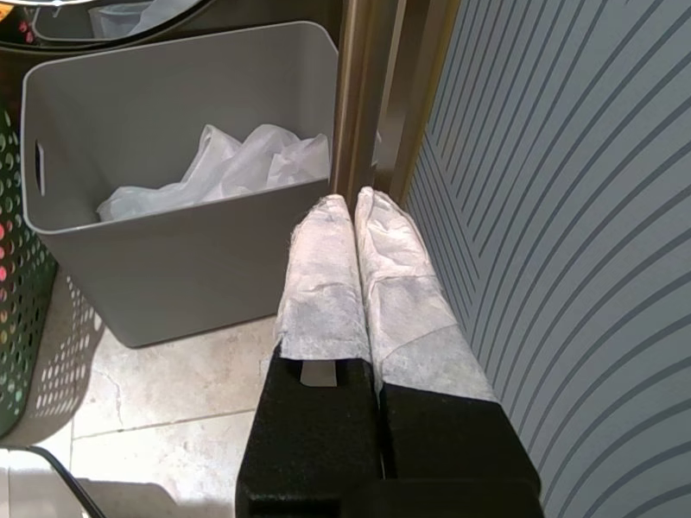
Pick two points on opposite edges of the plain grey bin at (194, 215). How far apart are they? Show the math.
Actual span ~ 36.9 cm
Edges: (166, 43), (213, 328)
Span in the image = sqrt((213 - 166)**2 + (328 - 43)**2) = 289 px
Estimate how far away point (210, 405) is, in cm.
71.9
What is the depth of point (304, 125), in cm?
81.5
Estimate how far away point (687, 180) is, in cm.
17.2
